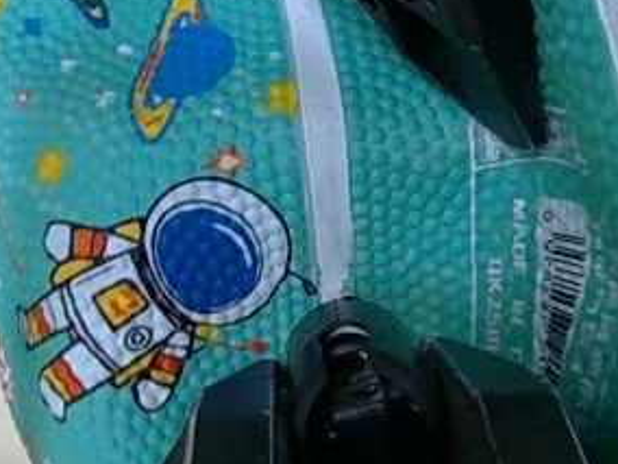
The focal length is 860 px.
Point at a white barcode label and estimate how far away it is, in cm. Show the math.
Pixel: (562, 229)
Edges: (560, 380), (564, 201)
Apparent span = √((564 − 560)² + (380 − 201)²) = 179 px
Physical span ≈ 2.0 cm
Distance = focal length × physical span / apparent span = 860 × 2.0 / 179 = 9.6 cm
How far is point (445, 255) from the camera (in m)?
0.108
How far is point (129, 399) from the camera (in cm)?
12.0
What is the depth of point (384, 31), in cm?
10.6
